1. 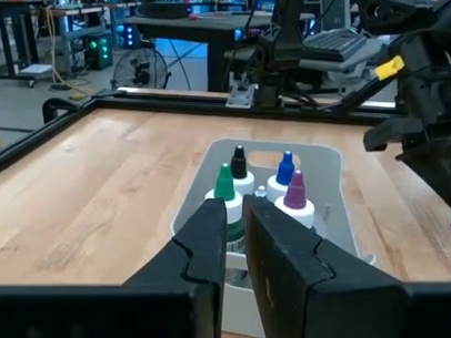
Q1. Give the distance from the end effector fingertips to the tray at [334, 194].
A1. 29.2 centimeters.

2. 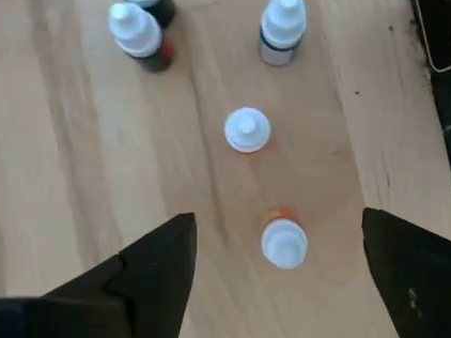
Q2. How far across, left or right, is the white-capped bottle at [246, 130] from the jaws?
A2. Left 1.0 centimeters.

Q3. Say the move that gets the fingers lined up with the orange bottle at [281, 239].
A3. Right 0.3 centimeters; down 1.5 centimeters.

